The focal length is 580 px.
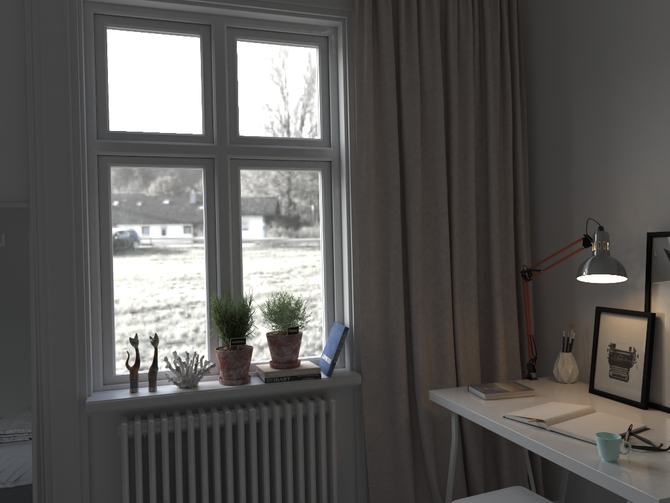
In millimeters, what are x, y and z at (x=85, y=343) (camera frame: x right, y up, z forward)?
(-936, -352, 2176)

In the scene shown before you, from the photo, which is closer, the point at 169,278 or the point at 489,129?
the point at 169,278

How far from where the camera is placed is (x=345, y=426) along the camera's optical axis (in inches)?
99.6

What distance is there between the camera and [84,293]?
85.6 inches

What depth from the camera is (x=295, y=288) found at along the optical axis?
102 inches

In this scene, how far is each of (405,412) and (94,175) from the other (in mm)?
1593

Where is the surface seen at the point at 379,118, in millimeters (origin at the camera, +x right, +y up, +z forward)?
(190, 565, 2498)

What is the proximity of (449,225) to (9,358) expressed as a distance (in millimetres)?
1834

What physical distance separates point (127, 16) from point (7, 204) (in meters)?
0.88

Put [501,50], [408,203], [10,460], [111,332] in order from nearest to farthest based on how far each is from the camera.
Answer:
[10,460]
[111,332]
[408,203]
[501,50]

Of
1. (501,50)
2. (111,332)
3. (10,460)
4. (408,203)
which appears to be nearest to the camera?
(10,460)

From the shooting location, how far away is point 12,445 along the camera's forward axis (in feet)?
6.70

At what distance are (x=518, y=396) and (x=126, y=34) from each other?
6.93 feet

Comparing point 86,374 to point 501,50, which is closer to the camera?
point 86,374

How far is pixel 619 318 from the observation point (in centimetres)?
216

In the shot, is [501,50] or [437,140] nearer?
[437,140]

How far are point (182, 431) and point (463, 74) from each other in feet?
6.34

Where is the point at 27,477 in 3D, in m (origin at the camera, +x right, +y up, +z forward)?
(-1.09, -0.80, 2.05)

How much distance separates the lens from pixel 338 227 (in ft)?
8.52

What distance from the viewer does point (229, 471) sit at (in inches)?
88.1

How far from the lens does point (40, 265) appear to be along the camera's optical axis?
2.12 metres

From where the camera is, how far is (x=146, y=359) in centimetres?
238

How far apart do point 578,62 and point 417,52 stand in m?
0.68
